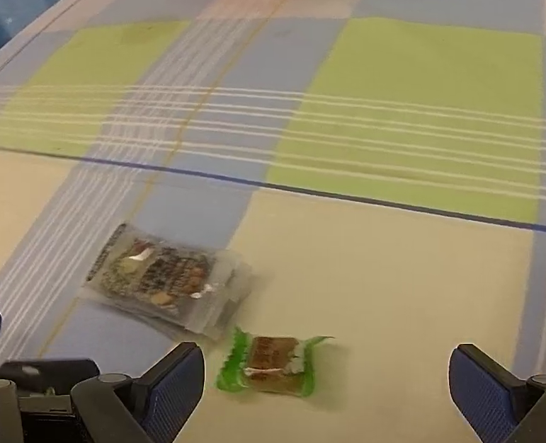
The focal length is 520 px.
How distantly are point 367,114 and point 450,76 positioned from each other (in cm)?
6.3

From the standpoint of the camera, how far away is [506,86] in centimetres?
29.6

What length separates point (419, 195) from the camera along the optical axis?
0.260 meters

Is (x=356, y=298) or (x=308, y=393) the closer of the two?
(x=308, y=393)

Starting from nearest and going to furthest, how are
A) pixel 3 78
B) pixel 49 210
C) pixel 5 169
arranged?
pixel 49 210 < pixel 5 169 < pixel 3 78

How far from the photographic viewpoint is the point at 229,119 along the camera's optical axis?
341 millimetres

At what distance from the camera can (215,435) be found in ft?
0.679

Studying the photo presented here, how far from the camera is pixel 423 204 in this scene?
0.840ft

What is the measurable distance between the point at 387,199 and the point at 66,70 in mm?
346

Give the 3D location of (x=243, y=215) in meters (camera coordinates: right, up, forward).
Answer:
(-0.016, 0.003, 0.283)

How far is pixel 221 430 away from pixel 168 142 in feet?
0.649

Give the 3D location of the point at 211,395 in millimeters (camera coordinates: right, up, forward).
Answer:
(-27, -74, 220)

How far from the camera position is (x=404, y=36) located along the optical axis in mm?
356

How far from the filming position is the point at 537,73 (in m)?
0.297

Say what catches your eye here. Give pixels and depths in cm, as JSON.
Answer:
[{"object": "packet", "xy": [168, 282], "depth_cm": 24.0}, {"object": "candy", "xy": [274, 363], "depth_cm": 20.8}]

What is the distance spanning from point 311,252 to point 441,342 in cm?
7.8

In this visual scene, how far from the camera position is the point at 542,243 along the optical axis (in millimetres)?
223
